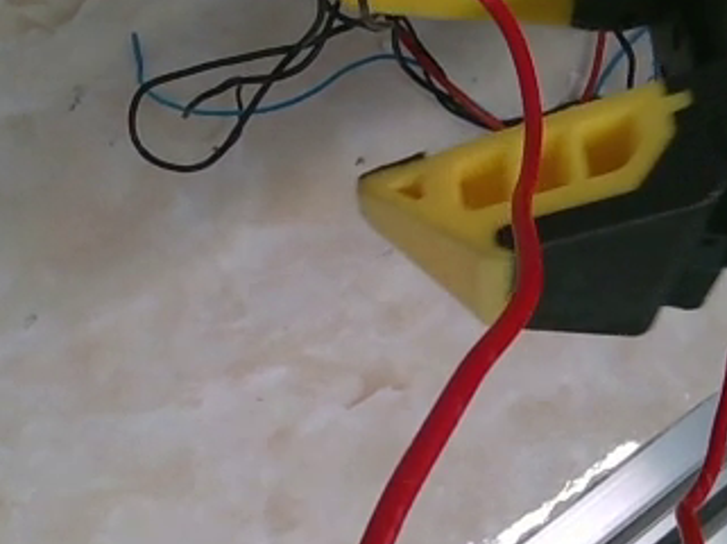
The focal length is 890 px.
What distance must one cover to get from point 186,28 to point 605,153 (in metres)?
0.227

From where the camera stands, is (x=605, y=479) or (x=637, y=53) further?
(x=637, y=53)

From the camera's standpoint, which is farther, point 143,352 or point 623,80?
point 623,80

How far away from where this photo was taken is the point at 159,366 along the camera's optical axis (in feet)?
1.062

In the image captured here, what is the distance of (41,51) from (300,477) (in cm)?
18.5

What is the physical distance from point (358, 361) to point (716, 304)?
161mm

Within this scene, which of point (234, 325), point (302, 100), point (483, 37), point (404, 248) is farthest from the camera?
point (483, 37)

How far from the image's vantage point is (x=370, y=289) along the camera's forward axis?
13.81 inches

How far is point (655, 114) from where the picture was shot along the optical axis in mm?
159

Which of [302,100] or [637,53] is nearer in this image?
[302,100]

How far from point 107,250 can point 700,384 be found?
0.818 feet

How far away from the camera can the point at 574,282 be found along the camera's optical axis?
0.563 feet

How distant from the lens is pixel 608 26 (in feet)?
0.775

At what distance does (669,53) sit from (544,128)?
0.073 metres

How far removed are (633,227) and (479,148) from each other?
34mm

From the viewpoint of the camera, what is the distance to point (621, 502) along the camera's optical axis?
0.361 metres

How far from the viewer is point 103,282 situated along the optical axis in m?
0.324

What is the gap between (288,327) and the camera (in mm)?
339

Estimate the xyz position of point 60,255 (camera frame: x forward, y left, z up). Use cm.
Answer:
(32.2, 11.1, 0.6)

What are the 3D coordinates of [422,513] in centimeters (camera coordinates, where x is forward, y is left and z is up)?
(33.9, -2.3, -9.3)

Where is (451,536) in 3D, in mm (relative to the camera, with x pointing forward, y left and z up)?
(340, -34, -103)

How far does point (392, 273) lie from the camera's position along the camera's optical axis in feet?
1.161

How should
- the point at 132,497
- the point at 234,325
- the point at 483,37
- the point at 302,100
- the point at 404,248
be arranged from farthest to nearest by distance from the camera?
the point at 483,37, the point at 302,100, the point at 234,325, the point at 132,497, the point at 404,248
